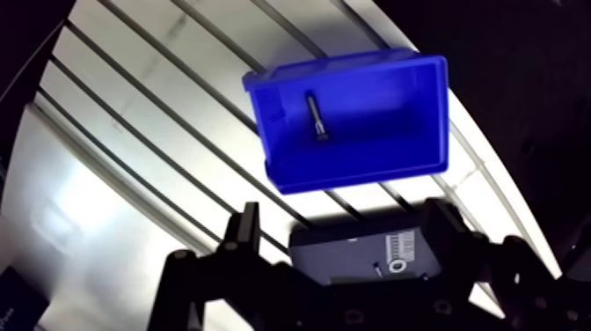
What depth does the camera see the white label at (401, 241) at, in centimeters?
roughly 39.5 cm
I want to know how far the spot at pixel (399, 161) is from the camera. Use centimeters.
roughly 29.3 cm
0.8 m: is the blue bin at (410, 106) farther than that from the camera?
no
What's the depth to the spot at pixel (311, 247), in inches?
roughly 15.6 in
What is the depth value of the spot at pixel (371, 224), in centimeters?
roughly 38.3 cm
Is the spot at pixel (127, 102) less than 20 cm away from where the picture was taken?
no
